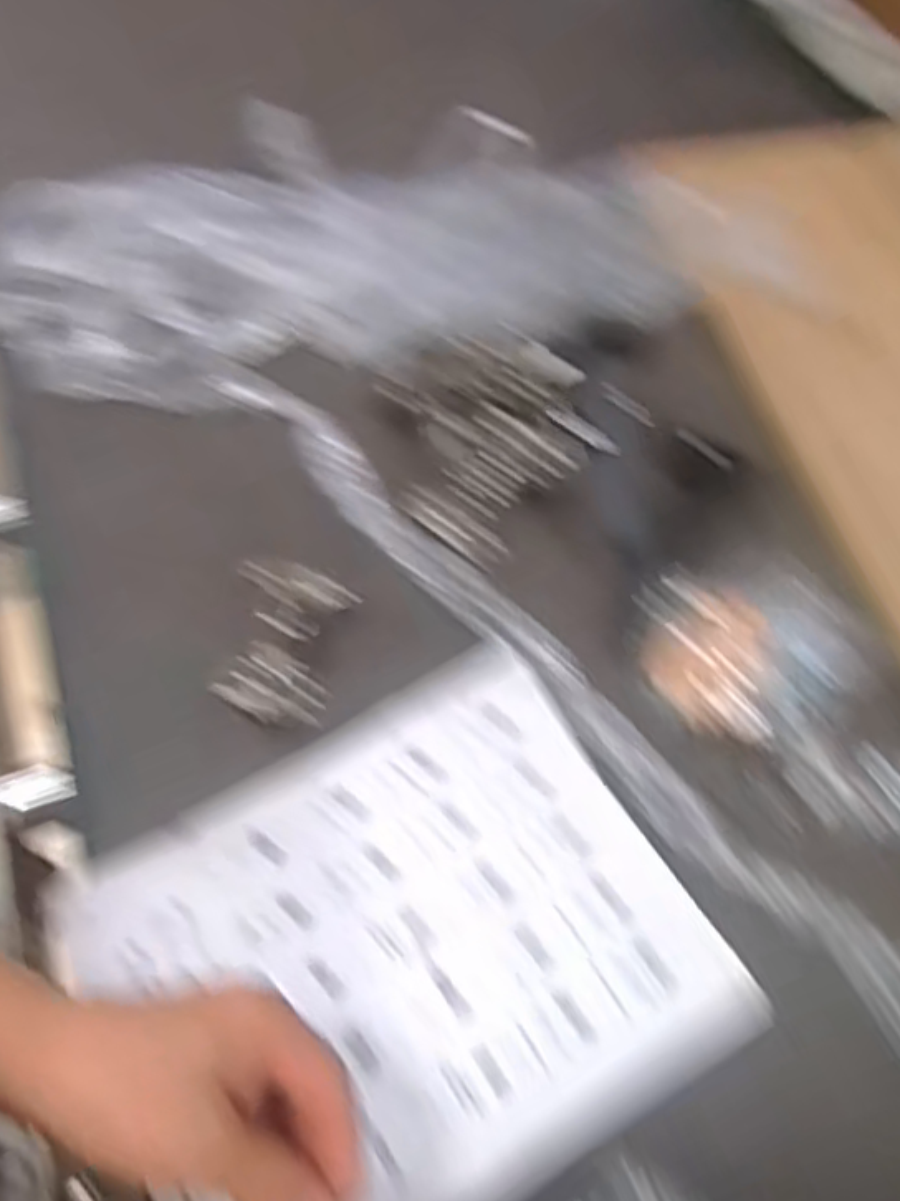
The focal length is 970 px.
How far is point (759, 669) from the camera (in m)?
0.549
